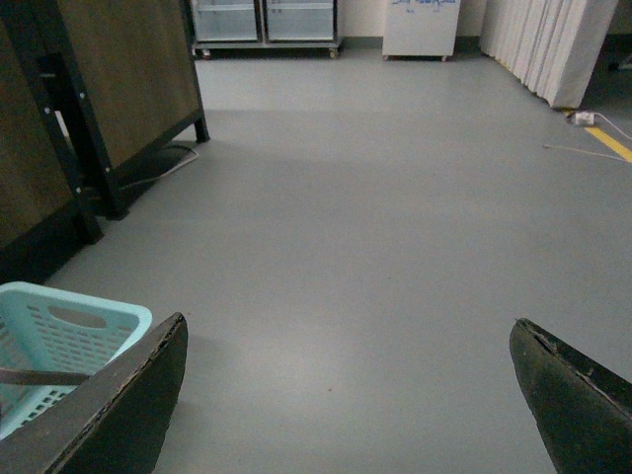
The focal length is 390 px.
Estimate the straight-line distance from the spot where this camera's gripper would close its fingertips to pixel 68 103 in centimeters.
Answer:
110.0

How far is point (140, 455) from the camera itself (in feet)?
0.256

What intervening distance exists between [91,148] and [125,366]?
110.2cm

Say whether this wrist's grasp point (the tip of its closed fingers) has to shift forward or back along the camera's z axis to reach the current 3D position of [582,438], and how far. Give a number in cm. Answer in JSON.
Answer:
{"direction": "back", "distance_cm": 2.4}

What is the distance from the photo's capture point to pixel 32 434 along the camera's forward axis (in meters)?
0.062

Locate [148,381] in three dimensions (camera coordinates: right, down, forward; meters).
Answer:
(-0.033, 0.028, 0.078)

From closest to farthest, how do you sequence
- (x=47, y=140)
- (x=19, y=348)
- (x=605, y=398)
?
(x=605, y=398)
(x=19, y=348)
(x=47, y=140)

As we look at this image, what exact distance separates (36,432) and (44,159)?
3.353 ft

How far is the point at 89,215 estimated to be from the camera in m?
1.022

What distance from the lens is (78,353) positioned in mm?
605

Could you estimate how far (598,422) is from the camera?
72 millimetres

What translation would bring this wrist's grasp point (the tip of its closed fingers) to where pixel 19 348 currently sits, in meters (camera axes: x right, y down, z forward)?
(-0.471, 0.143, 0.507)

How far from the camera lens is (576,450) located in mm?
78

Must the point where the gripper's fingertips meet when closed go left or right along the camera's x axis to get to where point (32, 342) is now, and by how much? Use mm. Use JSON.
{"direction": "left", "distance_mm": 456}

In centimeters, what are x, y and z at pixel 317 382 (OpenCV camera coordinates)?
(0.2, 24.6, 68.5)

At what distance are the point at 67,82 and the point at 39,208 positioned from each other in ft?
1.014

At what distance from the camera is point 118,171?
3.593 feet

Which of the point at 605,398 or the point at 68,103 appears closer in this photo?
the point at 605,398

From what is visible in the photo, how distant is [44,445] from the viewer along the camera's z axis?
0.059m

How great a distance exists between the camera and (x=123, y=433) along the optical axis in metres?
0.072

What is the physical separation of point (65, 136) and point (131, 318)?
2.192 ft

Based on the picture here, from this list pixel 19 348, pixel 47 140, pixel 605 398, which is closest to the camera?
pixel 605 398

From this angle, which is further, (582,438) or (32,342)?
(32,342)

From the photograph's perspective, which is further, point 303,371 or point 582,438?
point 303,371

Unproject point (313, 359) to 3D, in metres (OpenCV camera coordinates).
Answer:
(-0.005, 0.218, 0.725)

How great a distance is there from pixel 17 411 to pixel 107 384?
75.1 centimetres
